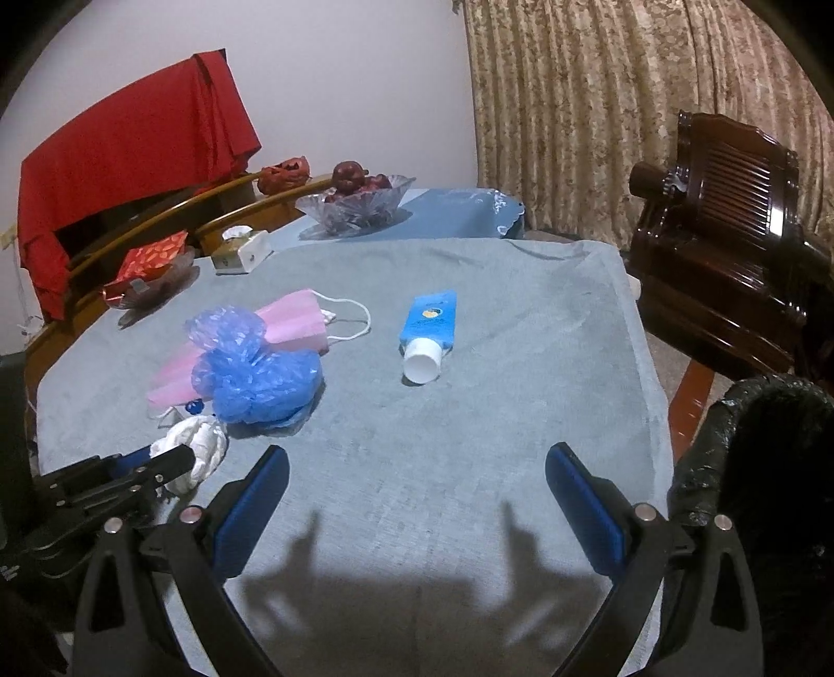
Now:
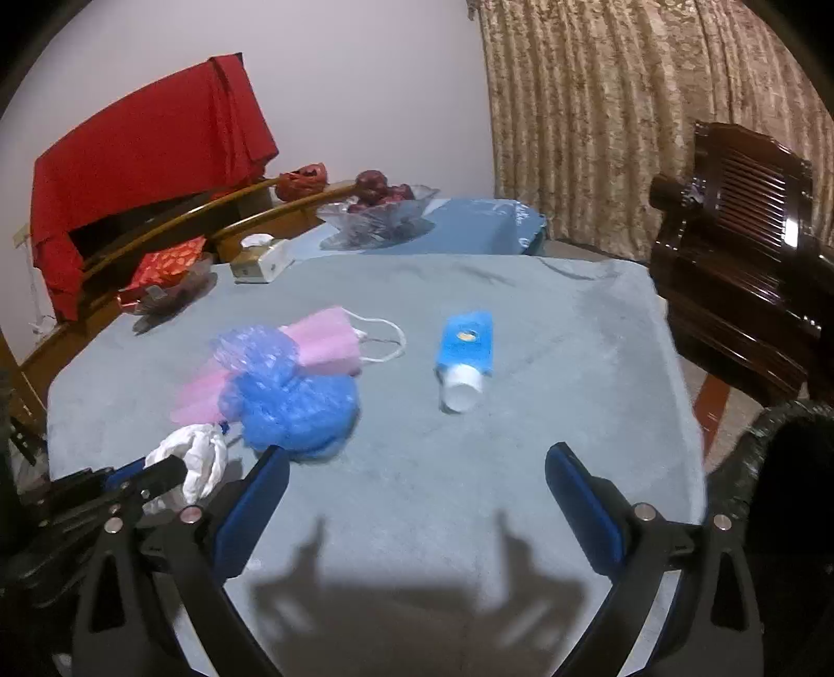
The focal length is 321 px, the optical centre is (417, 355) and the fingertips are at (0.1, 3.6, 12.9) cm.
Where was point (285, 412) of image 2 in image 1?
[251, 384]
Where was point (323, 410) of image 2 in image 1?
[287, 382]
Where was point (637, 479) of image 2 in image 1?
[598, 447]
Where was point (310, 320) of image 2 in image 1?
[280, 302]
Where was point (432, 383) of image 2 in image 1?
[396, 358]
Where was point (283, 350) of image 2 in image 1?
[251, 327]
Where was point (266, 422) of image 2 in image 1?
[233, 393]
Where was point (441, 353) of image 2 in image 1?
[405, 330]
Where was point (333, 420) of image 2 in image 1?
[296, 391]
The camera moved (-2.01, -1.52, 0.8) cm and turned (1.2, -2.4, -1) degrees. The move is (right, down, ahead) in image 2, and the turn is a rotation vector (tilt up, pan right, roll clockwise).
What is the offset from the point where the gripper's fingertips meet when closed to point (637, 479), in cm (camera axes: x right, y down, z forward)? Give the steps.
Same point in image 1: (598, 447)
Lens distortion: too large to triangulate
Estimated depth: about 15.2 cm
Right of the camera: about 13.6 cm
Down from the camera: about 7.6 cm
From the fingertips = (right, down, depth) - fingertips = (13.6, 7.6, 15.2) - (0.1, 3.6, 12.9) = (13.5, 4.0, 2.3) cm
Is that point where the fingertips would close? no
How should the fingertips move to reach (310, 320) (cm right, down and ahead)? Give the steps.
Same point in image 1: (280, 302)
Lens distortion: too large to triangulate
Estimated depth: about 29.2 cm
Right of the camera: about -10.1 cm
Down from the camera: about -3.4 cm
From the fingertips = (right, down, depth) - fingertips = (-10.1, -3.4, 29.2) - (0.1, 3.6, 12.9) = (-10.2, -7.0, 16.3) cm
Is that point where the fingertips would close? no
